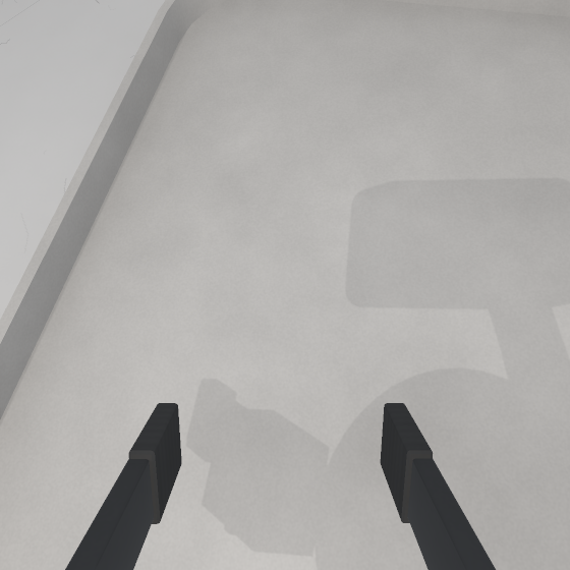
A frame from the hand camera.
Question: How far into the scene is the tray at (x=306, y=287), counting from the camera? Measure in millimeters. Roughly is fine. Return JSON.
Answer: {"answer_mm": 120}

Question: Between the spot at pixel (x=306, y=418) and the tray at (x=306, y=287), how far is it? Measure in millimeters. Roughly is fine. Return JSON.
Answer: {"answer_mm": 38}

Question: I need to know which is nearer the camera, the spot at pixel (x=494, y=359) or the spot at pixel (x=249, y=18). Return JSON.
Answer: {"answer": "spot at pixel (x=494, y=359)"}

